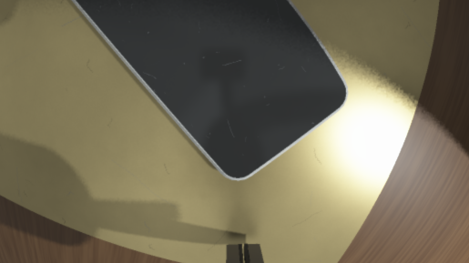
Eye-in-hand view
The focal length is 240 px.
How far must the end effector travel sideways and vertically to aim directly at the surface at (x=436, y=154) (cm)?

The move is 13.8cm right and 5.5cm up.

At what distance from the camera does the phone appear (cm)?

I'd say 9.4cm.

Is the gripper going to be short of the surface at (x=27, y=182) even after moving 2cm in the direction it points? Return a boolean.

false

